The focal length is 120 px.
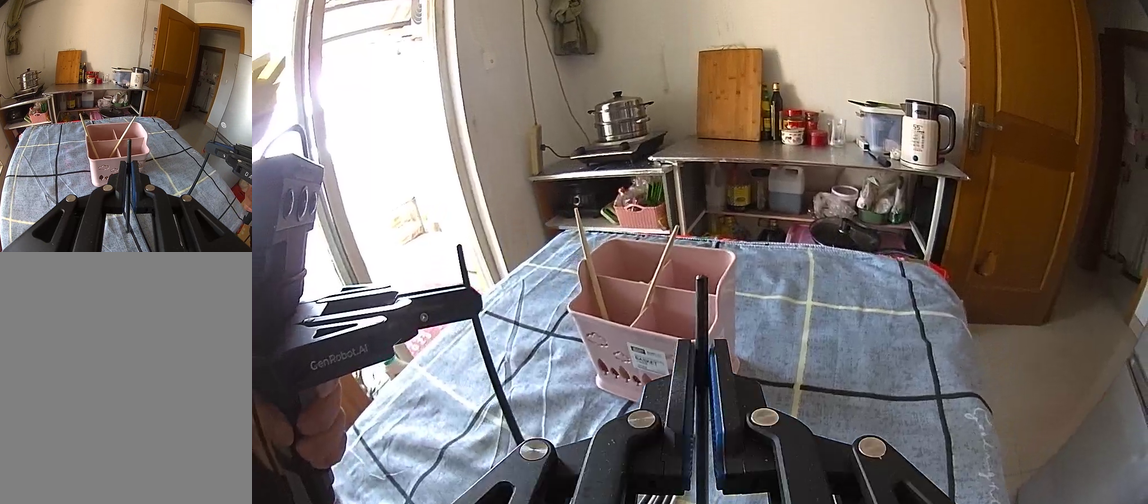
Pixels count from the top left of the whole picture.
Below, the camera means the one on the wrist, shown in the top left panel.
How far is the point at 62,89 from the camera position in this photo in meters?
1.037

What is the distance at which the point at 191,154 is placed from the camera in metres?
0.435

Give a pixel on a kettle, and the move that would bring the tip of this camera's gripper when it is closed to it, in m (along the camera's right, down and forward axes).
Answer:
(138, 77), offset (0.130, -0.566, 1.083)

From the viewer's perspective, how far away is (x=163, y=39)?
1133mm

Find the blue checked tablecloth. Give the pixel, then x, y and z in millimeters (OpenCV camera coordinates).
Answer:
[52, 155], at (-260, 98, 352)

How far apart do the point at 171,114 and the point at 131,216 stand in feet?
5.931

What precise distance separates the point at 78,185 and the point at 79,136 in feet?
0.739

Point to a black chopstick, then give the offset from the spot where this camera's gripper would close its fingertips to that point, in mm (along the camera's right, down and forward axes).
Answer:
(128, 151), offset (1, -14, 5)

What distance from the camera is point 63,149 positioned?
1.268 ft

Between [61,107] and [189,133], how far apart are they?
215.5cm

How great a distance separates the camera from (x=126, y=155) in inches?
12.30

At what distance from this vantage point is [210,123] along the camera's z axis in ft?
7.854

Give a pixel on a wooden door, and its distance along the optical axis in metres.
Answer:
(170, 67), 1.374 metres

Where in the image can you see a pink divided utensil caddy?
(117, 153)

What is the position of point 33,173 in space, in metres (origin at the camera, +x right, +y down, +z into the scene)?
(-0.294, 0.144, 0.268)

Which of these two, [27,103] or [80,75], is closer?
[27,103]

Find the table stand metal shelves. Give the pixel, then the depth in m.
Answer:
[98,89], 1.121 m

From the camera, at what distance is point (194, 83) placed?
108.55 inches

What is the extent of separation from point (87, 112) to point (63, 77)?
0.574 m

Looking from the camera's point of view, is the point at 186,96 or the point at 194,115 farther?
the point at 194,115

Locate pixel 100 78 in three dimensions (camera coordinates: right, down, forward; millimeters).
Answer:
(-322, -588, 1386)

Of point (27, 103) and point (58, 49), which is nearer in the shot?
point (27, 103)

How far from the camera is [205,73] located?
2.785 meters
